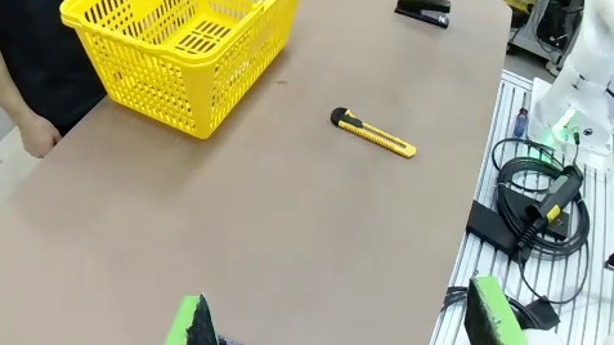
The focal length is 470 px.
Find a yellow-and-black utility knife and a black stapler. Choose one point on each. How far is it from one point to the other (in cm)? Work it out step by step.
Yellow-and-black utility knife: at (344, 119), depth ~ 72.1 cm
Black stapler: at (427, 9), depth ~ 94.4 cm
Difference across the image ~ 32.2 cm
Depth difference = 94.4 - 72.1 = 22.3 cm
Distance = sqrt(difference across the image**2 + depth difference**2) = sqrt(32.2**2 + 22.3**2) = 39.2 cm
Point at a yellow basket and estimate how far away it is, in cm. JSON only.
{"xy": [180, 26], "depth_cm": 82.0}
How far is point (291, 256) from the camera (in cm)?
57.5
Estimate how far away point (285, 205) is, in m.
0.623
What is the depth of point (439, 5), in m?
0.922
